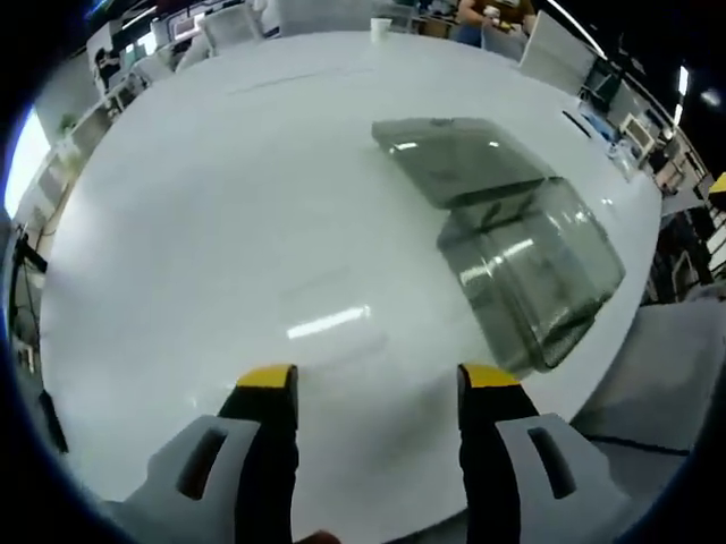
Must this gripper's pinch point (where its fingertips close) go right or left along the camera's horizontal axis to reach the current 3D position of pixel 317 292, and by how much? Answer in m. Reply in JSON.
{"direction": "left", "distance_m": 0.033}

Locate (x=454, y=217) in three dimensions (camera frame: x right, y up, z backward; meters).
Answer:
(0.051, 0.029, -0.144)

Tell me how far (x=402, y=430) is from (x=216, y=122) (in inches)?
15.66

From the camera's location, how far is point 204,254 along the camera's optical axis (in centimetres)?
15.6

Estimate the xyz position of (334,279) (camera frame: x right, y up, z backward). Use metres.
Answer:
(-0.026, -0.010, -0.158)

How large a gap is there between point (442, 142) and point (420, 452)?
0.256 m

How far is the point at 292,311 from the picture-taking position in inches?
5.72

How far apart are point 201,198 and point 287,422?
0.684ft

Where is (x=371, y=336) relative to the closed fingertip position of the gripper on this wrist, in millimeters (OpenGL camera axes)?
(2, 6, -19)

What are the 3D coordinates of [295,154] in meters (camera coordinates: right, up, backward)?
(-0.076, 0.106, -0.210)

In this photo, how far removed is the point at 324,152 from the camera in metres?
0.214

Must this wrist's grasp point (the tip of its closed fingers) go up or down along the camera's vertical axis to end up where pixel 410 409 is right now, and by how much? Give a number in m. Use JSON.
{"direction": "down", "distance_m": 0.037}

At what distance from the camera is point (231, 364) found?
12.5 centimetres

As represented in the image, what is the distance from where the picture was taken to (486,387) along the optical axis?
0.079m

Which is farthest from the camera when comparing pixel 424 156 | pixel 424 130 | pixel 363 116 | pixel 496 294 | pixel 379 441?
pixel 363 116

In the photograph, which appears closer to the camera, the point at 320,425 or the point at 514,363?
the point at 320,425

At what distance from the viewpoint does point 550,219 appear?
0.680ft

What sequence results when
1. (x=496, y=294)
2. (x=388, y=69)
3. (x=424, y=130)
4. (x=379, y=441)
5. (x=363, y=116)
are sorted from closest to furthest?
1. (x=379, y=441)
2. (x=496, y=294)
3. (x=424, y=130)
4. (x=363, y=116)
5. (x=388, y=69)

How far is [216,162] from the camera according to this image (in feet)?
0.664

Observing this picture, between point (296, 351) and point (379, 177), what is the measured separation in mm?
156

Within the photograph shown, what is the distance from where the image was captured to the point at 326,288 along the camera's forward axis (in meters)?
0.154

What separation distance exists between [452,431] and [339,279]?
0.125 metres

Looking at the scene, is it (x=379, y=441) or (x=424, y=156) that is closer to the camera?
(x=379, y=441)

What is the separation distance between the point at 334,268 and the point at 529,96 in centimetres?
69.2

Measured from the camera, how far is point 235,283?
14.9cm

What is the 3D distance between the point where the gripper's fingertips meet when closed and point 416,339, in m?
0.036
